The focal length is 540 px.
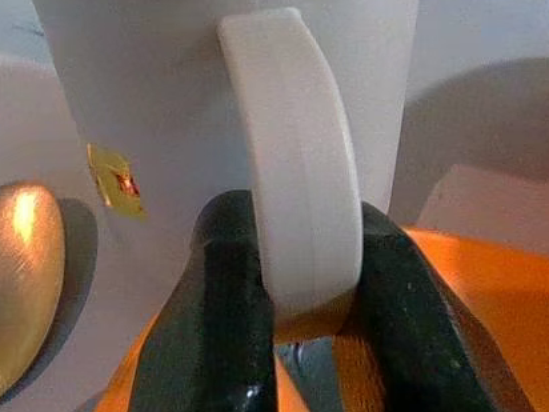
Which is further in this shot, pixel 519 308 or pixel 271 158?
pixel 519 308

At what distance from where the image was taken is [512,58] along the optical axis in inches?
8.74

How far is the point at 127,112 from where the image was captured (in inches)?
4.02

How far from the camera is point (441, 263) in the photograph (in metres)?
0.147

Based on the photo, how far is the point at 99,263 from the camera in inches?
5.87

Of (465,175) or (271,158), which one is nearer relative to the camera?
(271,158)

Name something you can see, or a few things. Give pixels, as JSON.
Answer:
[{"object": "grey mug", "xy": [221, 66]}]

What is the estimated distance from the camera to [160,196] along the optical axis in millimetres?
116

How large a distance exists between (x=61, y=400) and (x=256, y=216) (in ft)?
0.306

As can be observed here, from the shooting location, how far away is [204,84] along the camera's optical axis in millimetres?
91

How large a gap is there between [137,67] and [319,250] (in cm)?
5.1

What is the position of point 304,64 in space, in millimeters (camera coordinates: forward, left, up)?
(71, -4, 19)

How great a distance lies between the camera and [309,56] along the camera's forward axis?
0.238ft

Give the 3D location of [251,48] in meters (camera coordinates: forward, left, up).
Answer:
(0.075, 0.003, 0.022)

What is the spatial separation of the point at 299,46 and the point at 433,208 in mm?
107

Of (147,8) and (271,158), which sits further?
(147,8)

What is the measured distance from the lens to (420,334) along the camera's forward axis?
0.062m

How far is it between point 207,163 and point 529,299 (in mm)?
95
